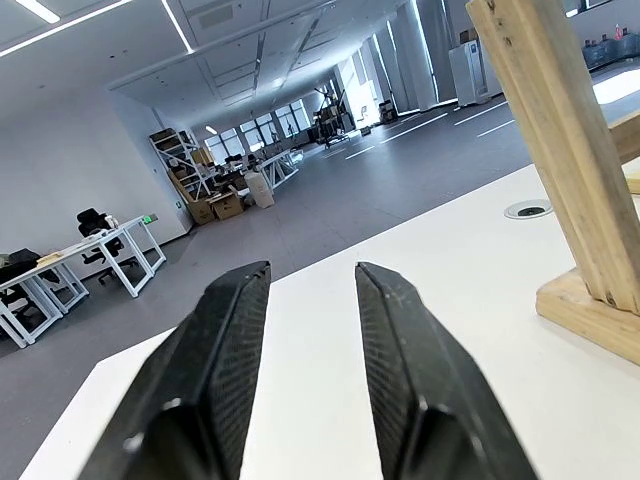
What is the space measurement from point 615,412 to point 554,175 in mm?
144

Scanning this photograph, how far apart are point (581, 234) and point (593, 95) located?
84mm

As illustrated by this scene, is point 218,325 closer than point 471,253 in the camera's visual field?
Yes

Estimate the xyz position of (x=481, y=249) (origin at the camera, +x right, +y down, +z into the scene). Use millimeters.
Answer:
(201, -8, 376)

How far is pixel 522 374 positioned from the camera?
217 mm

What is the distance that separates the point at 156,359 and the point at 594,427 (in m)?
0.23

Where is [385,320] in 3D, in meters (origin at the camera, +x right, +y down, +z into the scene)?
(0.014, 0.014, 0.065)

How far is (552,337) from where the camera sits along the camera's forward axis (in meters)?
0.23

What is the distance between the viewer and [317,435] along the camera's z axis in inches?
9.29

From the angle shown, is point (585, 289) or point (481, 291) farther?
point (481, 291)

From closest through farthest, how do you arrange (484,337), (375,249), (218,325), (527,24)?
(218,325) < (527,24) < (484,337) < (375,249)

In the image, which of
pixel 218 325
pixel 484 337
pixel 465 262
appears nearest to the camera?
pixel 218 325

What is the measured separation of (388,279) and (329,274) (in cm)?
38.7

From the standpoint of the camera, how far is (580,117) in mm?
152

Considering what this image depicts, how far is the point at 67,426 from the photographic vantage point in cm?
36.6

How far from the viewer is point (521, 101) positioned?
16.9 cm

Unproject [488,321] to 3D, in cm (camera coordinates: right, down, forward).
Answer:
(15.1, 5.9, 27.1)

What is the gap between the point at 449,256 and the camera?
0.39 metres

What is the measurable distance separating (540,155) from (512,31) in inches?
2.74

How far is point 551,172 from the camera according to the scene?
0.596ft

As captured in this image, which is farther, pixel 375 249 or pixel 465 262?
pixel 375 249

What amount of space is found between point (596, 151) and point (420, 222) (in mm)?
343

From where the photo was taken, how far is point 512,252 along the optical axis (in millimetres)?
347
